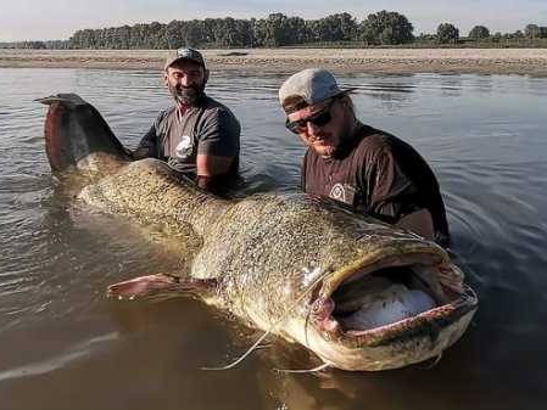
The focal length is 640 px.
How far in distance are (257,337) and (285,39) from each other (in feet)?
240

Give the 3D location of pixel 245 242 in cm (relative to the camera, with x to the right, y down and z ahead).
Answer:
(-14, 19, 326)

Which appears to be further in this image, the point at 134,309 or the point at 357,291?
the point at 134,309

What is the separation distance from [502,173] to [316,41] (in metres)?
70.4

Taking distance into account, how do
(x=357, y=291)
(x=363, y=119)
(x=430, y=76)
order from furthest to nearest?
(x=430, y=76) → (x=363, y=119) → (x=357, y=291)

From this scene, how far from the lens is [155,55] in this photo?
1882 inches

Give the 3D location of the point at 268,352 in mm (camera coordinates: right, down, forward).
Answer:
(-24, 729, 3149)

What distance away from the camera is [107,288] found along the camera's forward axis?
3.80m

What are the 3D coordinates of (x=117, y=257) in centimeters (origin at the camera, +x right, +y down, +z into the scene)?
(-110, 37, 450)

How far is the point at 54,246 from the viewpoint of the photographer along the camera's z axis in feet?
15.4

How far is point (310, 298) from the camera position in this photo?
8.20ft

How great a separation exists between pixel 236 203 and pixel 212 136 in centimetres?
200

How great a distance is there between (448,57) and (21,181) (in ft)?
101

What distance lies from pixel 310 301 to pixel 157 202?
285 cm

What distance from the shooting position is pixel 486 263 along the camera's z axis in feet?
14.2

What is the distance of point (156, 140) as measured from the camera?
21.7ft

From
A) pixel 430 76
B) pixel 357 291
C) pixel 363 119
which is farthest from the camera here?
pixel 430 76

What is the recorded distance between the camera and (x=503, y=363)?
3.06 meters

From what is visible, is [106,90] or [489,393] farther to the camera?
[106,90]

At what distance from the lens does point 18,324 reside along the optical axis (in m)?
3.50

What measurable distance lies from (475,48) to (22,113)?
39.0 meters

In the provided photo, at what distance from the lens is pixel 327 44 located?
64821 mm

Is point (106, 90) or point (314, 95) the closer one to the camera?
point (314, 95)
